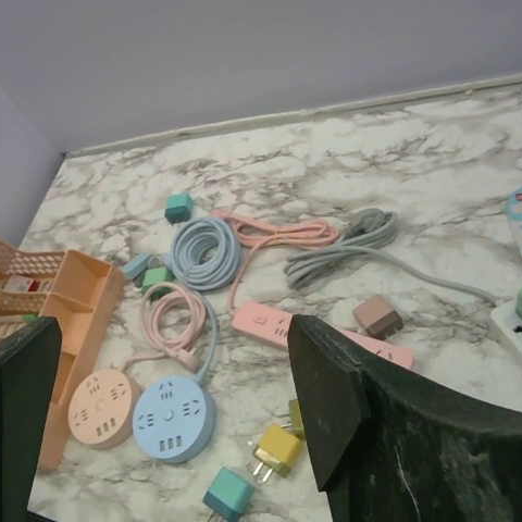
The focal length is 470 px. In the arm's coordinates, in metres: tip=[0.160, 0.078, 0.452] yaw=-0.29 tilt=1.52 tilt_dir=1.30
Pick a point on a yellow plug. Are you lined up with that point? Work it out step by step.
Yellow plug: pixel (278, 450)
Spot straight below the gripper: (382, 518)
Gap right in the picture: about -0.091 m
Gap up in the picture: about 0.072 m
Picture right, in the arm's axes = (cos(yaw), sin(yaw)) = (cos(-0.29), sin(-0.29)) = (0.958, -0.286)
Picture up, in the arm's axes = (-sin(yaw), cos(yaw)) = (0.286, 0.958)
Move = gap right * picture right + gap up * picture up = -0.091 * (0.958, -0.286) + 0.072 * (0.286, 0.958) = (-0.067, 0.095) m
New position = tip + move = (0.160, 0.078) + (-0.067, 0.095) = (0.093, 0.173) m
Distance to move = sqrt((-0.067)^2 + 0.095^2) = 0.116 m
Lined up (within 0.02 m)? 0.116 >= 0.02, so no
